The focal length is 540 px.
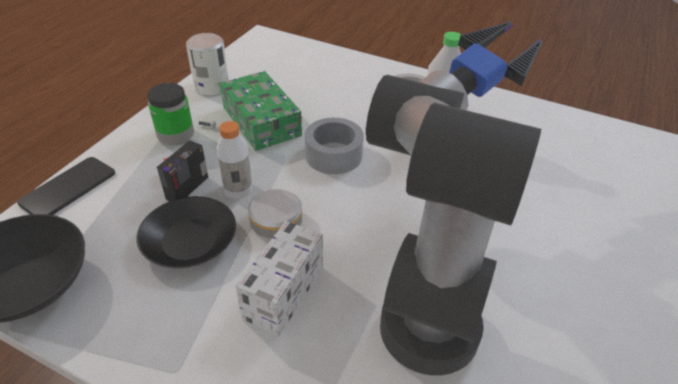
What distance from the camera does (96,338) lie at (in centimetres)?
71.0

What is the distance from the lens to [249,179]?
897mm

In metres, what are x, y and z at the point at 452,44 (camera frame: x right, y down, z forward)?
(0.189, -0.247, 0.897)

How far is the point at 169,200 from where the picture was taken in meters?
0.896

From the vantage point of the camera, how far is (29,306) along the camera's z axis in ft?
2.425

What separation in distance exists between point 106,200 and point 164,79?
162.6 centimetres

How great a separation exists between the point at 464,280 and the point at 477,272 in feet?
0.068

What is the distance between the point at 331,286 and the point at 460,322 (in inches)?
8.90

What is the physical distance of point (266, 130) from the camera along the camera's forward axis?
98.3cm

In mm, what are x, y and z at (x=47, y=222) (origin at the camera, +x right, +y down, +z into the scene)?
(-438, 46, 806)

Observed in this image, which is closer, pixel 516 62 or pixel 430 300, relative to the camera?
pixel 430 300

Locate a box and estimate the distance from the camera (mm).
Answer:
[183,171], 874 mm

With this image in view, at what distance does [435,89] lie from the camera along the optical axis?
2.373 feet

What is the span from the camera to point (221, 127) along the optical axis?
0.833 meters

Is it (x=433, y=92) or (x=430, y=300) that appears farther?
(x=433, y=92)

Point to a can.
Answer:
(273, 211)

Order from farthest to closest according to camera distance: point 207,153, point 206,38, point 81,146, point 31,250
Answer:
point 81,146 → point 206,38 → point 207,153 → point 31,250

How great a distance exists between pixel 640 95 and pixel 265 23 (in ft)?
6.002

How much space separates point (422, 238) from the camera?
60.3 centimetres
